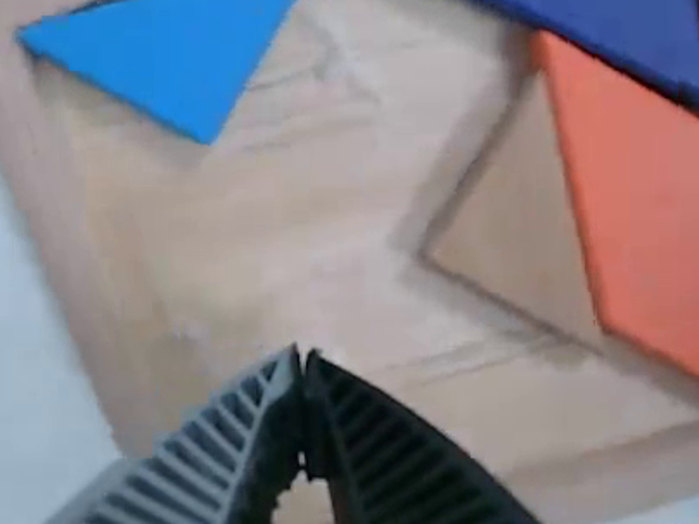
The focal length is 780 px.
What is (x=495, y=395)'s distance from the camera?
0.437ft

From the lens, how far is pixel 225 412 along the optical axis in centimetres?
10.7

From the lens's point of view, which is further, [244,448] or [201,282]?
[201,282]

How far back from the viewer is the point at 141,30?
0.12m

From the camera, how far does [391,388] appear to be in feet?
0.44

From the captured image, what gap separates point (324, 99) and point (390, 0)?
18 mm

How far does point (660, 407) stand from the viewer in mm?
133

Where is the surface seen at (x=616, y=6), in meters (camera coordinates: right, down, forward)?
(0.038, -0.037, 0.112)

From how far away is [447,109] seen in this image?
0.401 ft

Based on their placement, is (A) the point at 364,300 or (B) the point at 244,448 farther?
(A) the point at 364,300

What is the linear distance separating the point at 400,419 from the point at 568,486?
0.136ft

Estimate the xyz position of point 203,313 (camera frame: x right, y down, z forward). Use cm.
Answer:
(-2.5, 0.9, 13.2)

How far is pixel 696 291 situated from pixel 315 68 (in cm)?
6.8

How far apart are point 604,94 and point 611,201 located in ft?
0.05

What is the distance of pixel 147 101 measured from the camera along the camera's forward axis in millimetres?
117

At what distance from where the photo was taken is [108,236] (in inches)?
4.96

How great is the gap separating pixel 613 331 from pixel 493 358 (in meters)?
0.02

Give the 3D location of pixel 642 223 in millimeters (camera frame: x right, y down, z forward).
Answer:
(44, -6, 118)

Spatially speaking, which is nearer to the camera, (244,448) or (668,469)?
(244,448)

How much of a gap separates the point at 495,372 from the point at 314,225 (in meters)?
0.04

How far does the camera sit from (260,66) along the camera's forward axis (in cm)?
12.2
